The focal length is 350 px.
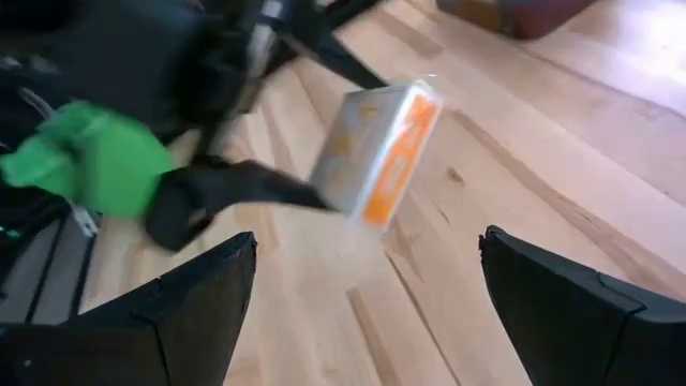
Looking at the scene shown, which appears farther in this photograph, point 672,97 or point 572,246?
point 672,97

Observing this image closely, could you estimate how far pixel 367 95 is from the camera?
0.622 ft

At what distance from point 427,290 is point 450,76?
0.236 m

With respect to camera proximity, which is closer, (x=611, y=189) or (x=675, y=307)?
(x=675, y=307)

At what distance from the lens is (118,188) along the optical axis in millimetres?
435

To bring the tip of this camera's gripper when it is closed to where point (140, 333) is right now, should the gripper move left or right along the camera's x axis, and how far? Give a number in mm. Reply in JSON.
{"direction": "left", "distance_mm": 42}

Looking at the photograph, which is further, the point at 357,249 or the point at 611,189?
the point at 357,249

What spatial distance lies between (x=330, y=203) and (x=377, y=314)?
0.111 metres

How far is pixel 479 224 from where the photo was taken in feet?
0.864

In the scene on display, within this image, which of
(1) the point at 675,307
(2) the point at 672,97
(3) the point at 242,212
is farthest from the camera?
(3) the point at 242,212

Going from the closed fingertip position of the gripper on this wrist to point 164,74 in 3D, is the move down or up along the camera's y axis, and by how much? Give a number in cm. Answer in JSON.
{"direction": "up", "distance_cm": 6.0}

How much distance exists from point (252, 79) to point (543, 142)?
0.763 feet

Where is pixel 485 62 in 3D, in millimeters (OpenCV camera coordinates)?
(151, -134, 364)

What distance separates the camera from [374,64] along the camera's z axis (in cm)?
45.2

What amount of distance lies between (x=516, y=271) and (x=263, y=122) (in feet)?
1.464

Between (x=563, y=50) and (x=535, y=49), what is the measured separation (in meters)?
0.025

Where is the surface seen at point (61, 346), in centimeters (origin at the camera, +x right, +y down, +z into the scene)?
(-3.3, 1.8, 4.1)

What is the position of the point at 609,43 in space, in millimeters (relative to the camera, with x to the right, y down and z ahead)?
(240, -131, 308)

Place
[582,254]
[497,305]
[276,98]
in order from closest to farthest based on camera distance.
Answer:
[497,305], [582,254], [276,98]

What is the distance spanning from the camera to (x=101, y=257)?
471 millimetres

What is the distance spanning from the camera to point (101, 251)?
0.480 m

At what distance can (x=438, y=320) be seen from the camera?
0.237 meters

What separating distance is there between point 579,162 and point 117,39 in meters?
0.291

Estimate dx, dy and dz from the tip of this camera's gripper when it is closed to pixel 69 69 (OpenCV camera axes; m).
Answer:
(-0.100, -0.058, 0.005)

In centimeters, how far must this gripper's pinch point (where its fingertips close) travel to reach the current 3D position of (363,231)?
19.8

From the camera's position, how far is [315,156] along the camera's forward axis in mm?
395

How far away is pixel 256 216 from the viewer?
380 mm
